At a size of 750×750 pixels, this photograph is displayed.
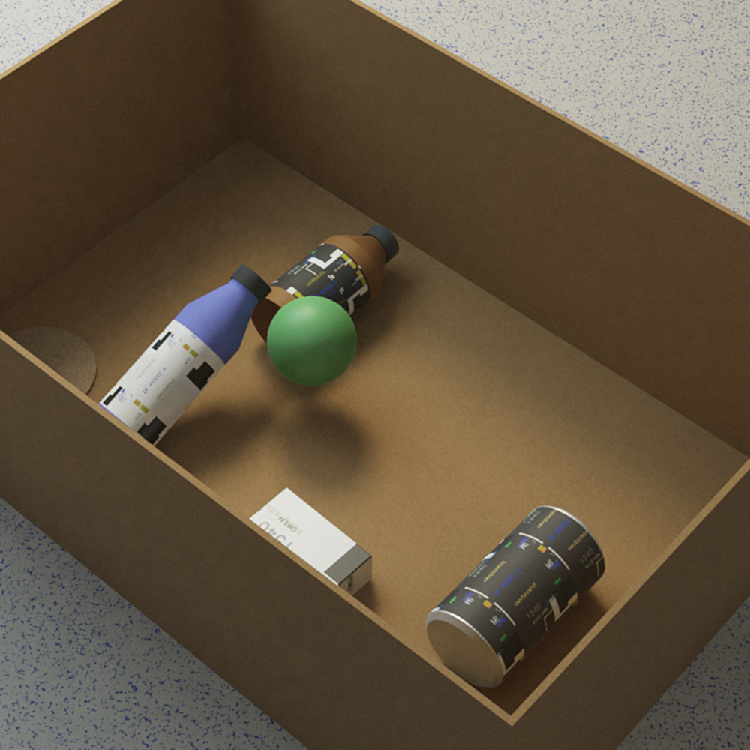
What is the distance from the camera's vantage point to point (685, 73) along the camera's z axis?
1.592 meters

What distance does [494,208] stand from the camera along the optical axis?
1340 mm

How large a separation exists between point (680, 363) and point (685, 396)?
0.106 ft

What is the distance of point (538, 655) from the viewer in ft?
3.932

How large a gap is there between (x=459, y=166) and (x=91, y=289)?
0.317 meters

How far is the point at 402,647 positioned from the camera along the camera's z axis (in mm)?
958

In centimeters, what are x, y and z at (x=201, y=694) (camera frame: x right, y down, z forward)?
(-11.8, 21.6, 118.1)

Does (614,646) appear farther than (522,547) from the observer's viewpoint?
No

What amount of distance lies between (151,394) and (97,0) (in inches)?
21.44

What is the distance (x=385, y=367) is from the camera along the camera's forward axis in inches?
53.62

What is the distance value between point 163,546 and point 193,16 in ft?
1.564

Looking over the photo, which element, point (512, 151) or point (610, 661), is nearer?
point (610, 661)

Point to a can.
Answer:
[515, 596]

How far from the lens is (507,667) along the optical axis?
3.764 feet

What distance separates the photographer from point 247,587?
106.0 centimetres

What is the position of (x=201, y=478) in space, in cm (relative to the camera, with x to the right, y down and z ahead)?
(-12.9, 7.6, 129.3)

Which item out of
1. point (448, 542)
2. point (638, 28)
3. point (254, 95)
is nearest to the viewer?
point (448, 542)

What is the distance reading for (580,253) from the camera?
4.268ft
